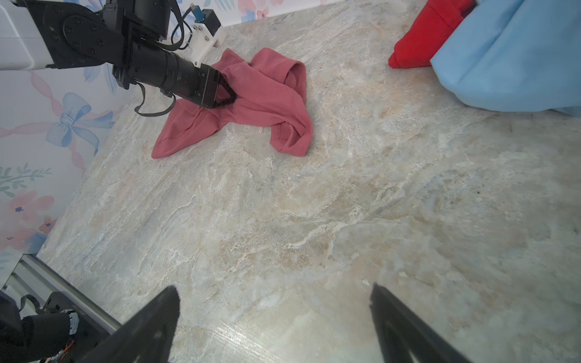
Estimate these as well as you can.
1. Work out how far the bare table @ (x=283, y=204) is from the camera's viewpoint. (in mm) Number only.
322
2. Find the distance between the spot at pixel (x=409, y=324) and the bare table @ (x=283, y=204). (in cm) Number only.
25.6
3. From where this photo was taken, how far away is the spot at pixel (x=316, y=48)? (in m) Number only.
0.429
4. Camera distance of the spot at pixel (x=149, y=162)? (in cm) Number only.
48.1
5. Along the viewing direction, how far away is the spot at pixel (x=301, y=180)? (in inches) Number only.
12.8
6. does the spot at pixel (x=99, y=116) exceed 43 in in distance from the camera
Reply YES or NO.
NO.
